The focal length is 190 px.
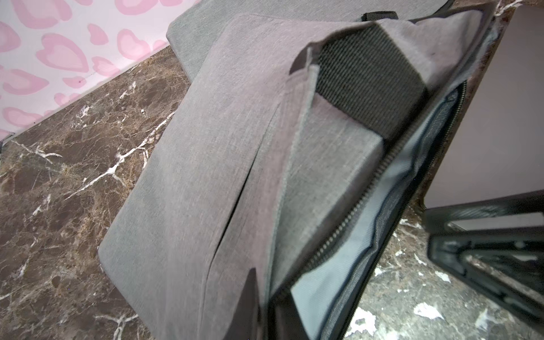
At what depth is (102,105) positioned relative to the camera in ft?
1.28

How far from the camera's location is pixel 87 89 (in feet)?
1.40

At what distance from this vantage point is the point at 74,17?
0.34m

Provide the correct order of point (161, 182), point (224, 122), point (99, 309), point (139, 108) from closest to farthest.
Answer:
point (224, 122), point (161, 182), point (99, 309), point (139, 108)

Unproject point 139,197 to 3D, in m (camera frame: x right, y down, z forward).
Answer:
(-0.171, 0.036, 0.258)

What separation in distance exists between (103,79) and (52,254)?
0.34 metres

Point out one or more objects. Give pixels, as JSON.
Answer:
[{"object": "laptop bag", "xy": [205, 176]}]

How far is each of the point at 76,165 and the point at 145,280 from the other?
0.958ft

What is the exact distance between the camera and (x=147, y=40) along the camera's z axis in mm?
409

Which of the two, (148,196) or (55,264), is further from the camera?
(55,264)

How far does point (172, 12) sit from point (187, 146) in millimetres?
342

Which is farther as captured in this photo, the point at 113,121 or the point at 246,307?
the point at 113,121

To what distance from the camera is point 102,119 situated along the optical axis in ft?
1.24

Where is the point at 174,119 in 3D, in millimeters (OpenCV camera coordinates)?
(-123, -63, 256)

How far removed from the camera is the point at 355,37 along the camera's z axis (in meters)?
0.07

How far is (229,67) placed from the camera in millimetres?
223

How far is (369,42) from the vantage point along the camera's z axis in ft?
0.25

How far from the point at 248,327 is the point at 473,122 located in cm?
32.4
